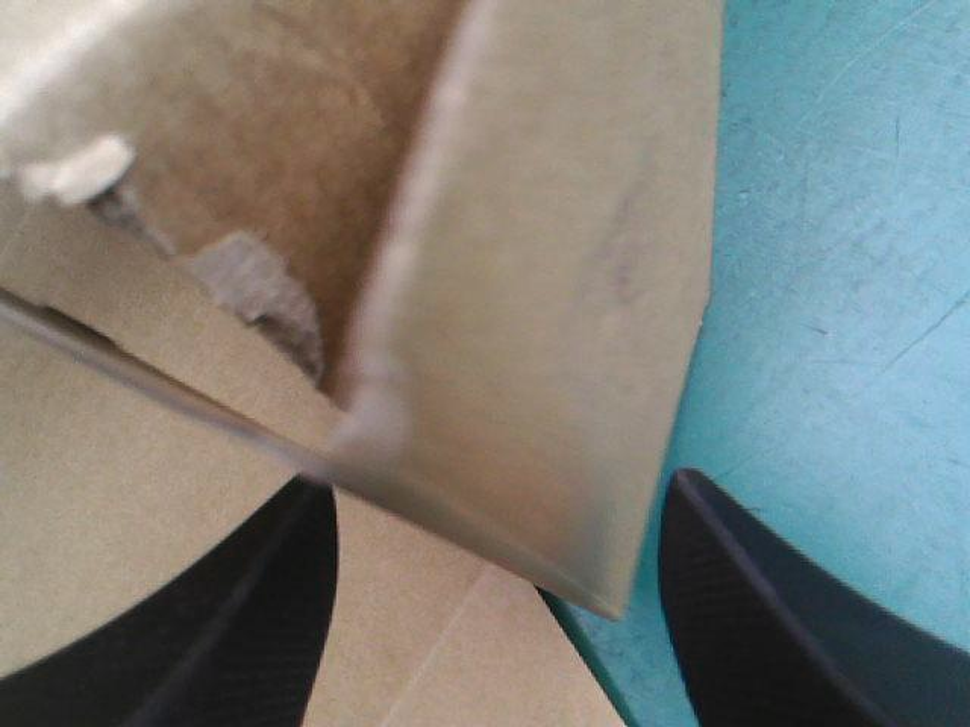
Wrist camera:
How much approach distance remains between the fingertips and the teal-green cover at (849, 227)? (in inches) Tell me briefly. Something like 4.8 in.
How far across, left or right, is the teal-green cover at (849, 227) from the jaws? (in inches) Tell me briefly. Around 4.3 in to the right.
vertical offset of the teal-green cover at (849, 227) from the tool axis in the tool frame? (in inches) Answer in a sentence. Shift 0.8 in up.
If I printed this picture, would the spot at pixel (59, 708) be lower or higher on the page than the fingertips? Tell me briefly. The spot at pixel (59, 708) is lower in the picture.
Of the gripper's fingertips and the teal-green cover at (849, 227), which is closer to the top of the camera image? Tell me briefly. The teal-green cover at (849, 227) is closer to the top edge than the gripper's fingertips.
